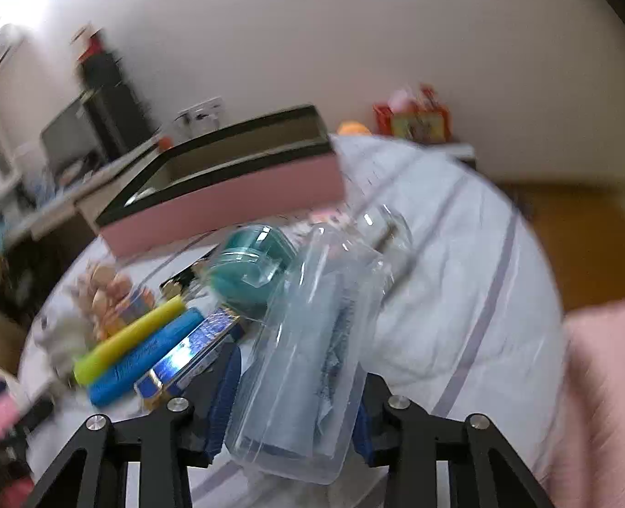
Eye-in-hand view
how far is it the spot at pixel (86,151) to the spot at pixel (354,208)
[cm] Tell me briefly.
~167.6 centimetres
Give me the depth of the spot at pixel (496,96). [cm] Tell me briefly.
Close to 114.8 centimetres.
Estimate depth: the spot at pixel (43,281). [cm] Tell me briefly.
114.9 centimetres, roughly.
